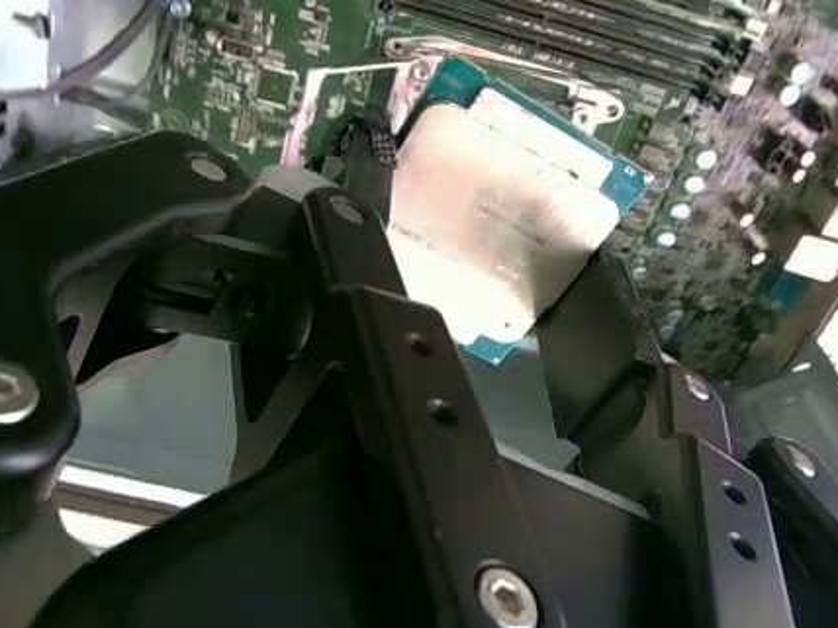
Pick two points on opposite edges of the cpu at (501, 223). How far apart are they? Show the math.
Real span ≈ 4.6 cm
Edges: (393, 150), (578, 274)
Apparent span = √((578 − 393)² + (274 − 150)²) = 223 px
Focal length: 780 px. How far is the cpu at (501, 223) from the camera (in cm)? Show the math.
Distance from the camera = focal length × real span ÷ apparent span = 780 × 4.6 ÷ 223 = 16.1 cm
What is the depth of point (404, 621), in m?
0.065
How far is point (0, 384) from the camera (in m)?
0.065
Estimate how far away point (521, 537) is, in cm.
7.1
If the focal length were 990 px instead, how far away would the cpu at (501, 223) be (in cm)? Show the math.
Distance from the camera = focal length × real span ÷ apparent span = 990 × 4.6 ÷ 223 = 20.4 cm
